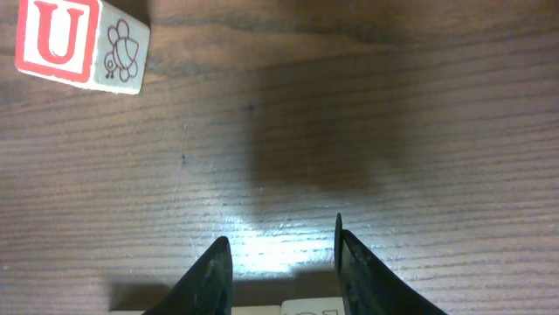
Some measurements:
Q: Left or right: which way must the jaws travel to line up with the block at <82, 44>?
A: left
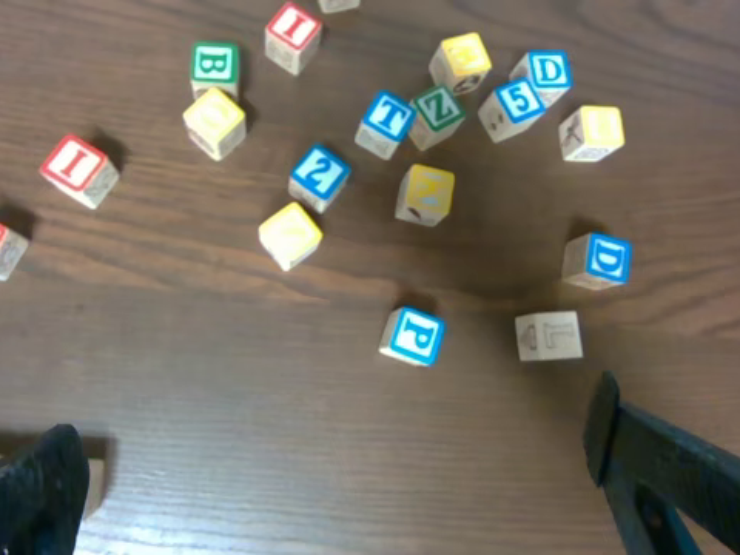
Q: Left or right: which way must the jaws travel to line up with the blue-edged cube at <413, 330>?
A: right
